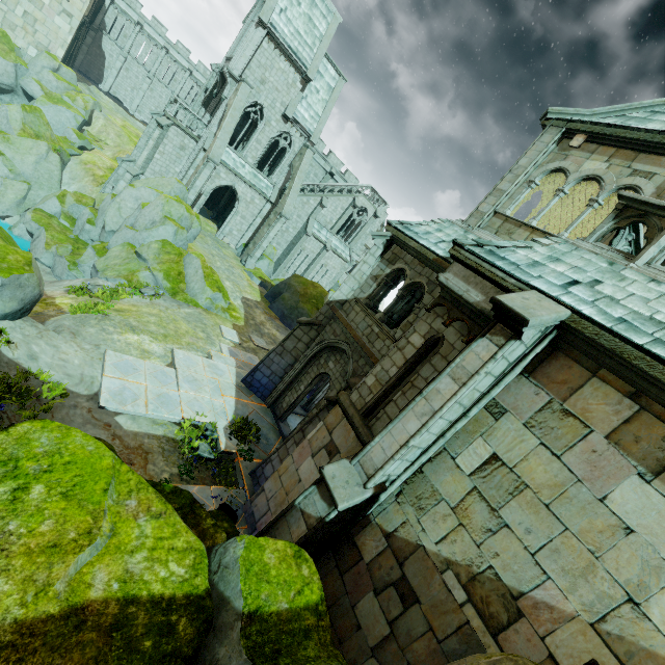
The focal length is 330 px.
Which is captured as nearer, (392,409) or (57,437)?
(57,437)

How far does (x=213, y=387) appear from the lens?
1220 cm

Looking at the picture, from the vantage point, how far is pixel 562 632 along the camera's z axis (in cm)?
424

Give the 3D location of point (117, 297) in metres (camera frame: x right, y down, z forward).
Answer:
(-8.99, -1.46, 13.93)

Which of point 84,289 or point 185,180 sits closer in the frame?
point 84,289

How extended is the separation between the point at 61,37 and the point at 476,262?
53.0 meters

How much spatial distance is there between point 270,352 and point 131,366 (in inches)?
187

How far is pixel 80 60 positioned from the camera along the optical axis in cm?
4581

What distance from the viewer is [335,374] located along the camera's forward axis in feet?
39.0

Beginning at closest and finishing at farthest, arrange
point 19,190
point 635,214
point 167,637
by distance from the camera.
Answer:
1. point 167,637
2. point 635,214
3. point 19,190

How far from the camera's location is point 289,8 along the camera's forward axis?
25281 mm

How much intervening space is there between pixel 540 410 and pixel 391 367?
2998 millimetres

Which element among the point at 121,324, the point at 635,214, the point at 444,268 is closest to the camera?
the point at 635,214

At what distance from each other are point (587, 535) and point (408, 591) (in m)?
2.91

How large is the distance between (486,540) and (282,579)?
3.60 metres

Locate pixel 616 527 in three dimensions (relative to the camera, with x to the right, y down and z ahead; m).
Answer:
(3.64, 2.49, 4.25)

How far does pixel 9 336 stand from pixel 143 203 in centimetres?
1702

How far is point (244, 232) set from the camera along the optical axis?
106 ft

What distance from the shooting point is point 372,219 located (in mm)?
38938

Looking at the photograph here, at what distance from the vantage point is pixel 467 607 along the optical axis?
4.98 meters

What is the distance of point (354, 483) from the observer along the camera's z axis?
6.00m

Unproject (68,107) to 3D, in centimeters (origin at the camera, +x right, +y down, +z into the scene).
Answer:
(-2828, -2406, 3556)

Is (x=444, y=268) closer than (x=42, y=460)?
No
